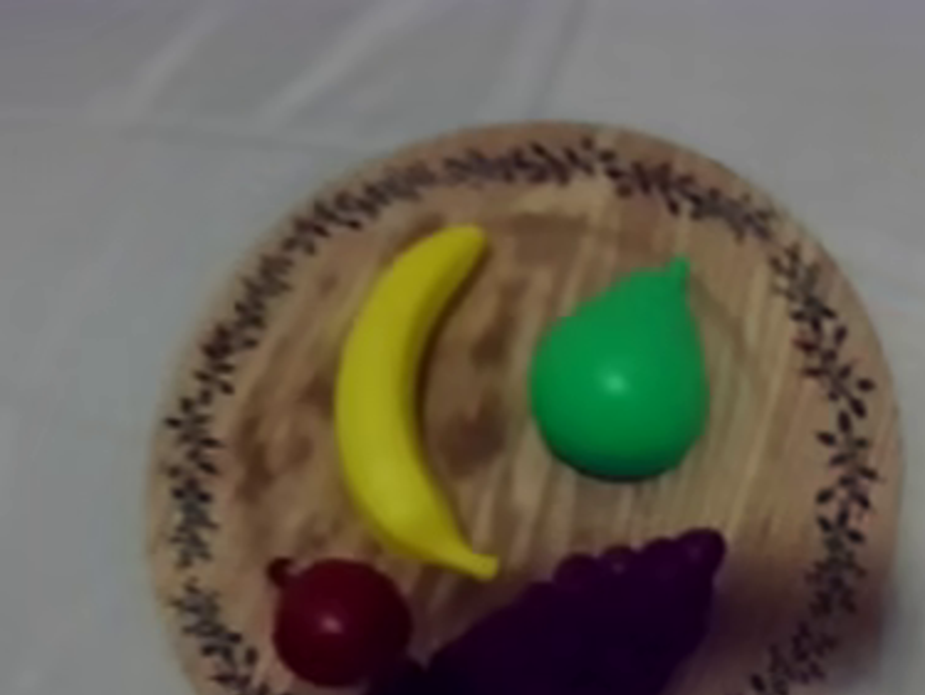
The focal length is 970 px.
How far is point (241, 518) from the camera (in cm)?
38.8
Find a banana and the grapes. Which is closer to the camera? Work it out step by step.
Banana: at (394, 409), depth ~ 35.7 cm
Grapes: at (592, 631), depth ~ 30.2 cm
Compare the depths: 30.2 < 35.7
Closer: grapes
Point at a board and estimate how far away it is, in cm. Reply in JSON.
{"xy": [186, 471], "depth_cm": 39.7}
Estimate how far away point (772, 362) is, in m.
0.354
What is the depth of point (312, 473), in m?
0.390
